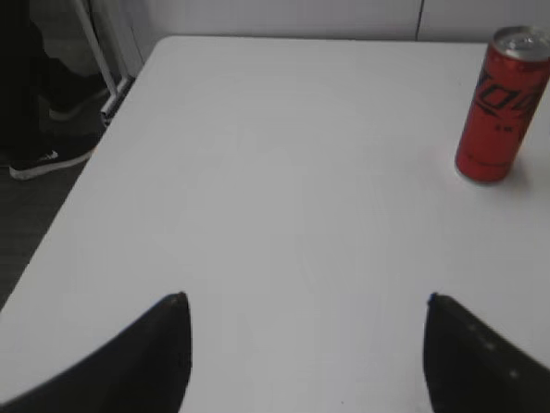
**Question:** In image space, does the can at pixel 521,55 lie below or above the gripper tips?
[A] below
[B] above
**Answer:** [B] above

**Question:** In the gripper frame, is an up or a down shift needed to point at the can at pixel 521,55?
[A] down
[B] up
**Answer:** [B] up

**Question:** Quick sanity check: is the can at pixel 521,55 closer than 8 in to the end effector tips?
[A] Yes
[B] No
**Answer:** [B] No

